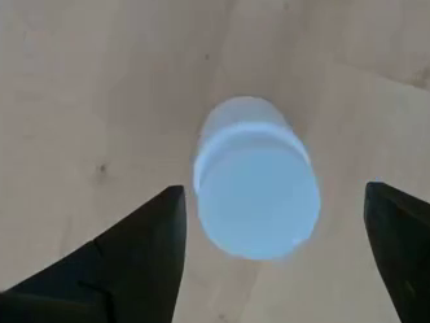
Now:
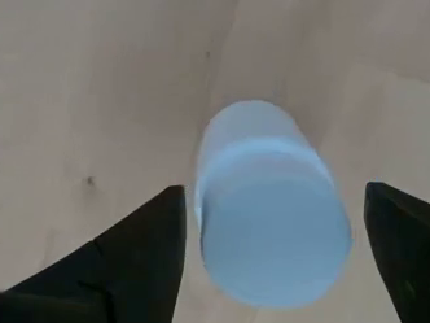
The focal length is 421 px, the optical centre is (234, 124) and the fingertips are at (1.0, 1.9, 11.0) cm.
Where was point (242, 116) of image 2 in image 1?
[236, 106]
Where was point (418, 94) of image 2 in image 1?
[389, 92]
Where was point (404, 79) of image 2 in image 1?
[376, 79]
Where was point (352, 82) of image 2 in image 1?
[330, 83]
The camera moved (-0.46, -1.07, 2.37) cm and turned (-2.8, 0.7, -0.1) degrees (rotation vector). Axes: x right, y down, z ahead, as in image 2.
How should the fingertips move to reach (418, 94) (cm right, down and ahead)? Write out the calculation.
In image 1: (389, 92)
Lens distortion: small
Without the rotation = (389, 92) rotated by (2.8, -0.7, 0.1) degrees = (384, 72)
Disparity in x = 384 - 418 = -34 px
Pixels from centre = 384 - 234 = 150 px
Depth = (focal length * move right - pixels from centre * move ahead) / disparity = (421 * (-0.46) - 150 * 2.37) / (-34) = (-193.66 - 355.5) / (-34) = -549.16 / (-34) = 16.2 cm
Right of the camera = (x - centre x) * depth / focal length = (418 - 234) * 16.2 / 421 = 7.1 cm
Down from the camera = (y - centre y) * depth / focal length = (94 - 124) * 16.2 / 421 = -1.2 cm
Offset = (right, down, depth) - fingertips = (7.1, -1.2, 16.2) - (1.0, 1.9, 11.0) = (6.1, -3.1, 5.2) cm
Between the fingers? no
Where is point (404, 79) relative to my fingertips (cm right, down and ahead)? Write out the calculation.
In image 1: (376, 79)
Lens distortion: small
Without the rotation = (376, 79) rotated by (2.8, -0.7, 0.1) degrees = (371, 59)
Disparity in x = 371 - 404 = -33 px
Pixels from centre = 371 - 234 = 137 px
Depth = (focal length * move right - pixels from centre * move ahead) / disparity = (421 * (-0.46) - 137 * 2.37) / (-33) = (-193.66 - 324.69) / (-33) = -518.35 / (-33) = 15.7 cm
Right of the camera = (x - centre x) * depth / focal length = (404 - 234) * 15.7 / 421 = 6.3 cm
Down from the camera = (y - centre y) * depth / focal length = (79 - 124) * 15.7 / 421 = -1.7 cm
Offset = (right, down, depth) - fingertips = (6.3, -1.7, 15.7) - (1.0, 1.9, 11.0) = (5.3, -3.6, 4.7) cm
Between the fingers? no
